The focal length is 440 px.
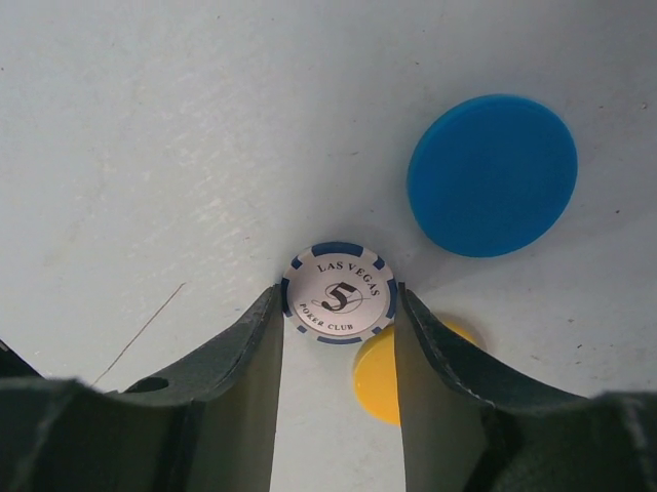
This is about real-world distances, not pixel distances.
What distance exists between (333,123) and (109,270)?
0.090 m

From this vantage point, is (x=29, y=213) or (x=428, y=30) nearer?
(x=428, y=30)

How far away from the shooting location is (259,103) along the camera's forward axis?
4.92 inches

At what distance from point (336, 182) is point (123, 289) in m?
0.082

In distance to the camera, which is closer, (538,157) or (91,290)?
(538,157)

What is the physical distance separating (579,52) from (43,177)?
0.159 m

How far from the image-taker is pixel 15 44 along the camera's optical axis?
0.119 m

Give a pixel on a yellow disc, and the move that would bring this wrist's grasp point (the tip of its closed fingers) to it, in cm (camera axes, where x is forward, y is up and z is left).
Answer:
[383,374], offset (1.5, -3.1, -1.7)

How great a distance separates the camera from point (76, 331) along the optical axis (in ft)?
0.533

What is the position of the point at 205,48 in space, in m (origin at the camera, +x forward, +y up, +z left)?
(0.119, 0.053, 0.033)

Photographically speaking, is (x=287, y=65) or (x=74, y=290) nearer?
(x=287, y=65)

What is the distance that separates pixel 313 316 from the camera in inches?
6.04

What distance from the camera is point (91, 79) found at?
123 mm

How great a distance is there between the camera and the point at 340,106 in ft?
0.410

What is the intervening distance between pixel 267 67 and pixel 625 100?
0.335ft

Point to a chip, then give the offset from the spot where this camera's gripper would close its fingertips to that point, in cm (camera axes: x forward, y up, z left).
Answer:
[339,293], offset (0.0, 0.1, 0.0)

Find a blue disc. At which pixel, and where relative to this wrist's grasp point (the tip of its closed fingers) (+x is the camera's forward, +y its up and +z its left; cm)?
(492,174), offset (-2.1, 3.8, -4.4)

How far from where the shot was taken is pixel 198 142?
0.427ft

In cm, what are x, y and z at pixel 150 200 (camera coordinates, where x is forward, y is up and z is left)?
(13.9, 1.4, 5.5)

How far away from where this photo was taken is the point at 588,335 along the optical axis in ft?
0.532
